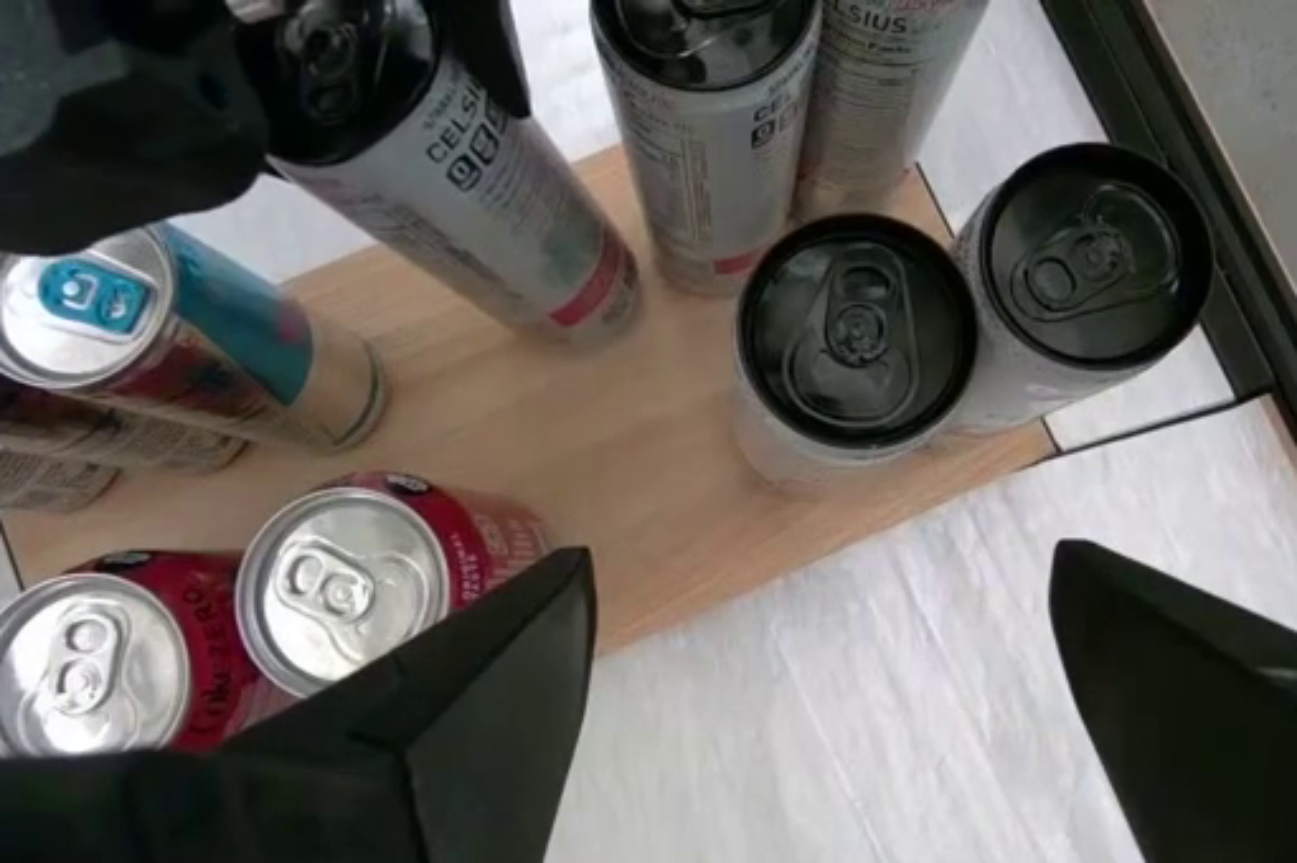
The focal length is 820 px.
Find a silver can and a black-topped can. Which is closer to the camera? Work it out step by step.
Silver can: at (133, 326), depth ≈ 20.5 cm
Black-topped can: at (1087, 250), depth ≈ 18.4 cm
Depths: 18.4 < 20.5
Closer to the camera: black-topped can
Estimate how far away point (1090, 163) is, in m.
0.186
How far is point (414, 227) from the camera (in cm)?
20.0
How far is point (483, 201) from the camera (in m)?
0.205
